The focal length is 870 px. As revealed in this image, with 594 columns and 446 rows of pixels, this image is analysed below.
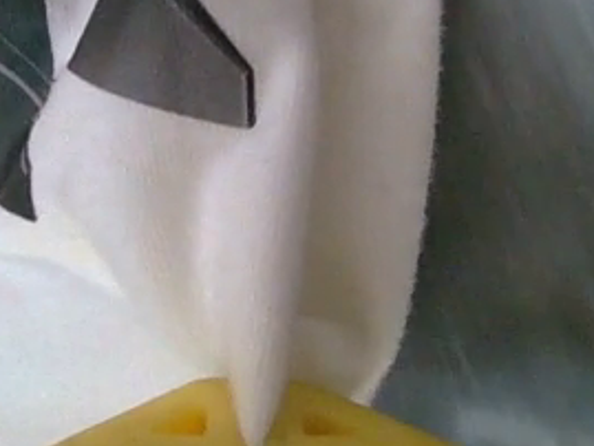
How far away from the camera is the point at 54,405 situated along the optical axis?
118 millimetres

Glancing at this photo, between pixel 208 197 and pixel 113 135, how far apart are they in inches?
0.49

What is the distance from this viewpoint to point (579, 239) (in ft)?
0.339

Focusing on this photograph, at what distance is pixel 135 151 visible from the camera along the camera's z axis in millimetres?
92

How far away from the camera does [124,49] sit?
9.1cm

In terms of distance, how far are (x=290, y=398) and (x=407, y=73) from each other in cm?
3.8

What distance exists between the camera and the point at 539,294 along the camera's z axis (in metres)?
0.109

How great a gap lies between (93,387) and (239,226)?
36mm

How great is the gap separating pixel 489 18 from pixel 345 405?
0.162 feet

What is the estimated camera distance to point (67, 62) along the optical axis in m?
0.097

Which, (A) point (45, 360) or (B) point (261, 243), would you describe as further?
(A) point (45, 360)

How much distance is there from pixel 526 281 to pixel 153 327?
0.046 m

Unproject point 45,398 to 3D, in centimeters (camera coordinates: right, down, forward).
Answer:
(-3.4, 2.3, 11.8)

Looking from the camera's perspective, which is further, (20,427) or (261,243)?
(20,427)

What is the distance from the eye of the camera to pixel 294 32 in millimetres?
87

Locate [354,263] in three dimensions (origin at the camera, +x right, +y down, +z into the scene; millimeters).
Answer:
(7, 5, 103)

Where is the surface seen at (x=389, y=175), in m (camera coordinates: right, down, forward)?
(0.011, -0.006, 0.101)

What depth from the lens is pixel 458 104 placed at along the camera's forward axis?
110 mm

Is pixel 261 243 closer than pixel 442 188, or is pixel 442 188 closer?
pixel 261 243

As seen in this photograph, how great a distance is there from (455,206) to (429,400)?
0.093 ft

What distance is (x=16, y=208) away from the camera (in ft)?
0.375
